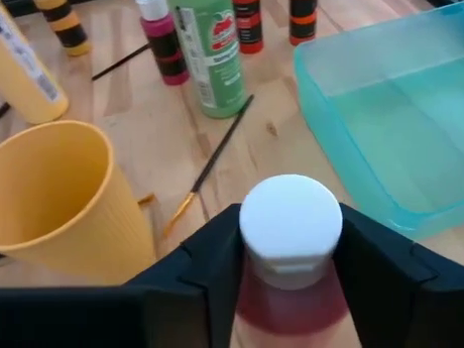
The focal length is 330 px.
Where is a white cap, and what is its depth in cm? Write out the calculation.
Pixel: (290, 211)
Edges: (265, 281), (308, 177)
Size in pixels = sqrt((308 - 265)**2 + (281 - 177)**2) = 113 px
Real size ~ 3.1 cm
Distance from the camera = focal length * real size / size in pixels = 330 * 3.1 / 113 = 9.1 cm
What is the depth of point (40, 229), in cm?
21.2
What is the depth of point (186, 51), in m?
0.279
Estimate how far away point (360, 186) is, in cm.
23.8
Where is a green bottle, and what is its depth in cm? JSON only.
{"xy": [200, 3], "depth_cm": 23.9}
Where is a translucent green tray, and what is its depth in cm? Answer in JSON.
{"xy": [440, 90], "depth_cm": 33.6}
